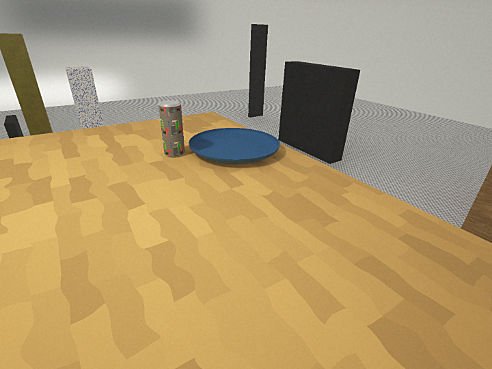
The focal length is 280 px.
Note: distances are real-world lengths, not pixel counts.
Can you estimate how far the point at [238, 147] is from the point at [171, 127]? 0.192 m
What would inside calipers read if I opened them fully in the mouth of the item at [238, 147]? 0.243 m
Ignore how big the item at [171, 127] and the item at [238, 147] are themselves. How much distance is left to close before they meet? 0.012 m
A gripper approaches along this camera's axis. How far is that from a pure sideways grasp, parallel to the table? 29 degrees
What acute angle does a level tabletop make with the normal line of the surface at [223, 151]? 90 degrees
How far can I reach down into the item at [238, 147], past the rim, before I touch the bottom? 0.022 m
